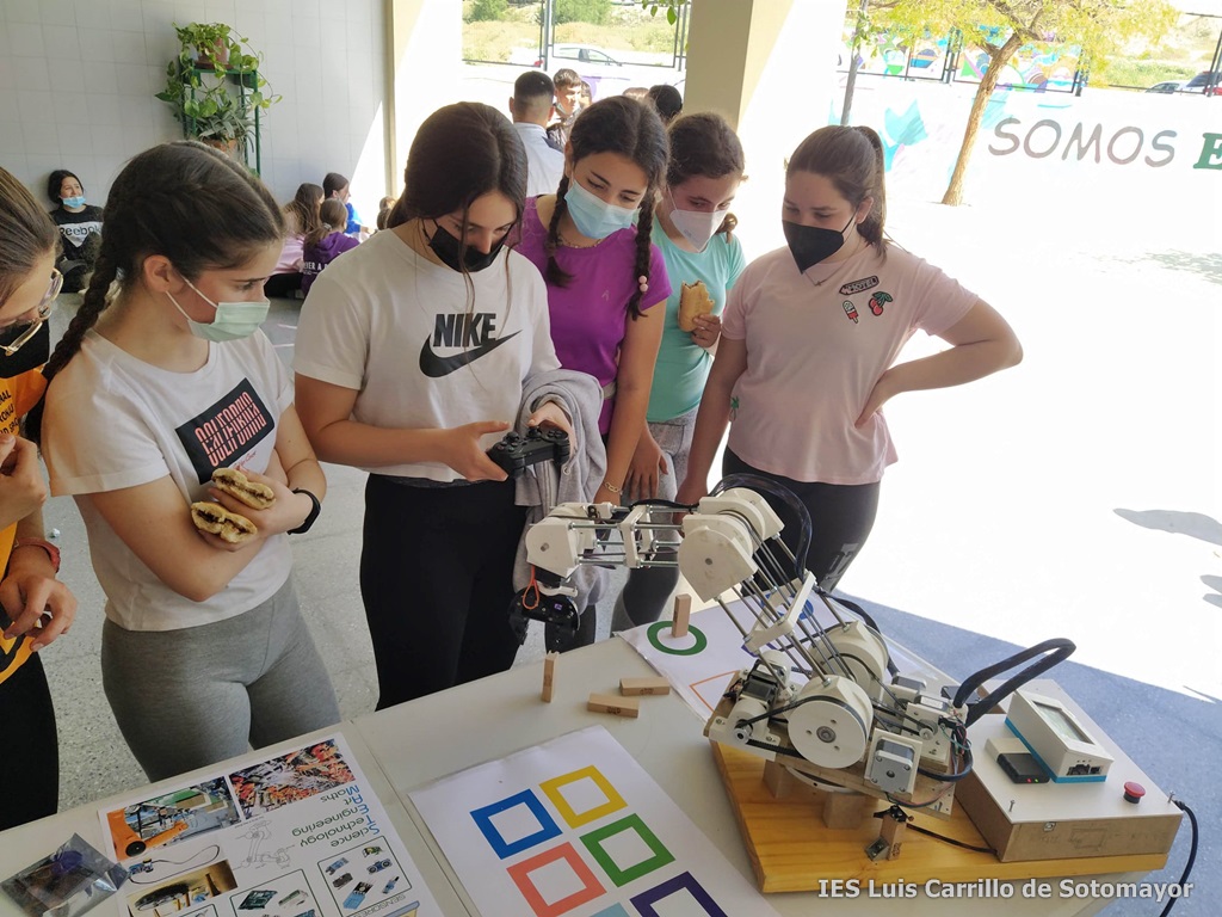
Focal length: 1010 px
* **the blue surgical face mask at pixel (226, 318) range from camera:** 4.9 feet.
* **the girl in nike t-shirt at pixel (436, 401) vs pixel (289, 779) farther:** The girl in nike t-shirt at pixel (436, 401).
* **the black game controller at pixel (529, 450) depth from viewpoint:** 5.3 feet.
